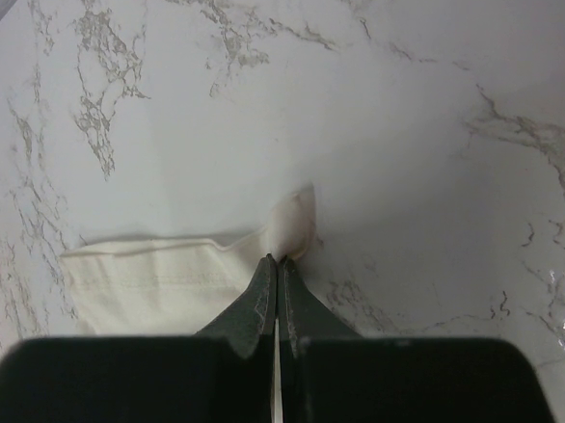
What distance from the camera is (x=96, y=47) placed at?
21.1cm

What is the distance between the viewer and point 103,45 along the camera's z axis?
0.207 m

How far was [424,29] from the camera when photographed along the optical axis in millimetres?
121

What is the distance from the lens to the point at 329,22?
0.138 m

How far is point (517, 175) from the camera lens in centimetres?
11.1

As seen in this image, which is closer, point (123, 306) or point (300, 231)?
point (300, 231)

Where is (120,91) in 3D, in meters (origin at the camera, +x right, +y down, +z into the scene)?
(-0.087, -0.065, 0.203)

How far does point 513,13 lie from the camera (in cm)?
10.9

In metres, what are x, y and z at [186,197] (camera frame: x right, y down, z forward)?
(-0.046, -0.007, 0.182)

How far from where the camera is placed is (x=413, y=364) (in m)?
0.032

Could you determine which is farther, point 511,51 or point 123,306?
point 123,306

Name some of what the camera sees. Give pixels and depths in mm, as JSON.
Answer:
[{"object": "cream cloth", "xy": [293, 224], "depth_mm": 149}]

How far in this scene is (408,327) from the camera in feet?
0.429

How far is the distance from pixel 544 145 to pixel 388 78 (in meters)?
0.052

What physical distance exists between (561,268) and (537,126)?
0.135 feet

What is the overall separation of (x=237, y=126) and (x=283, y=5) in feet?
0.167

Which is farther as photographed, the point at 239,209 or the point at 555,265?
the point at 239,209

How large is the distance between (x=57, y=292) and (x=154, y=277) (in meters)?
0.104
